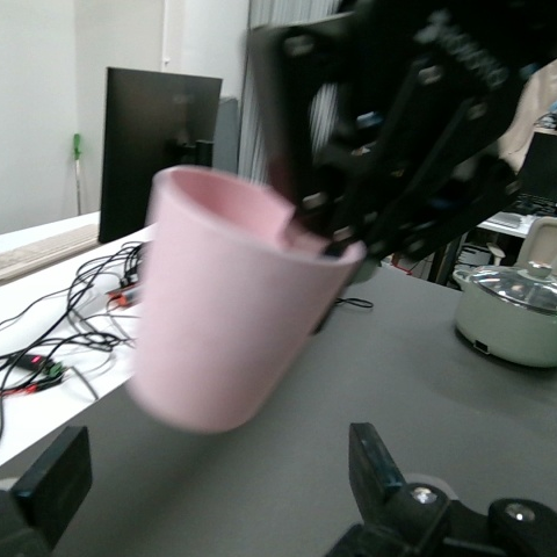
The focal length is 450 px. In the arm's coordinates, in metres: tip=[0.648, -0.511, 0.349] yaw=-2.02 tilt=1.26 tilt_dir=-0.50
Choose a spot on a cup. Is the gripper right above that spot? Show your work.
Cup: at (224, 313)
Going straight down, the gripper lands: below the picture
Offset right in the picture ~ -0.004 m
Offset up in the picture ~ 0.022 m
Picture right, in the arm's axes = (cos(yaw), sin(yaw)) = (cos(-2.02), sin(-2.02)) = (-0.434, -0.901)
Picture up, in the arm's axes = (-sin(yaw), cos(yaw)) = (0.901, -0.434)
Move = offset right * picture right + offset up * picture up = -0.004 * (-0.434, -0.901) + 0.022 * (0.901, -0.434) = (0.022, -0.006) m
Target = tip + move = (0.648, -0.511) + (0.022, -0.006) = (0.670, -0.517) m
Length of the move = sqrt(0.022**2 + (-0.006)**2) = 0.023 m
Lined up (within 0.02 m)? 0.023 >= 0.02, so no
